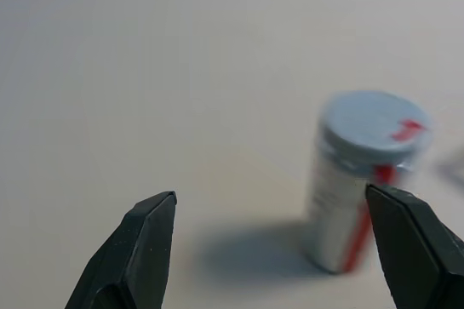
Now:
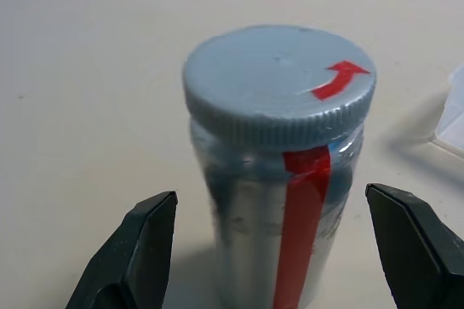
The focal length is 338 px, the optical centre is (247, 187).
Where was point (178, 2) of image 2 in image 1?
[275, 25]
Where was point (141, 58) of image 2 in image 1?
[247, 72]
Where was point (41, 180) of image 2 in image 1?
[182, 158]
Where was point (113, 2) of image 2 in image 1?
[222, 19]
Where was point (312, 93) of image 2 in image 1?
[396, 136]
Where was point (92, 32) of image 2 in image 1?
[208, 46]
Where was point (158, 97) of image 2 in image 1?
[261, 107]
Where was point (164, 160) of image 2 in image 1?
[267, 156]
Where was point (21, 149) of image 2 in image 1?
[166, 135]
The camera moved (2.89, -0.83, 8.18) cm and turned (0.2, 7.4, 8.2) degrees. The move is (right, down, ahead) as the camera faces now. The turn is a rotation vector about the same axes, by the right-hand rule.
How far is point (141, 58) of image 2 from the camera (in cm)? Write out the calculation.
Match in image 1: (247, 72)
Lens distortion: small
Corrected for the turn = (247, 72) rotated by (-0.2, -7.4, -8.2) degrees = (187, 76)
Disparity in x = 187 - 141 = 46 px
Pixels from centre = 187 - 247 = -60 px
Depth = (focal length * move right - pixels from centre * move ahead) / disparity = (338 * 2.89 - (-60) * 8.18) / 46 = (976.82 - (-490.8)) / 46 = 1467.62 / 46 = 31.9 cm
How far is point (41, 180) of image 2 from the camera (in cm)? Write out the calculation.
Match in image 1: (182, 158)
Lens distortion: small
Corrected for the turn = (182, 158) rotated by (-0.2, -7.4, -8.2) degrees = (132, 171)
Disparity in x = 132 - 41 = 91 px
Pixels from centre = 132 - 247 = -115 px
Depth = (focal length * move right - pixels from centre * move ahead) / disparity = (338 * 2.89 - (-115) * 8.18) / 91 = (976.82 - (-940.7)) / 91 = 1917.52 / 91 = 21.1 cm
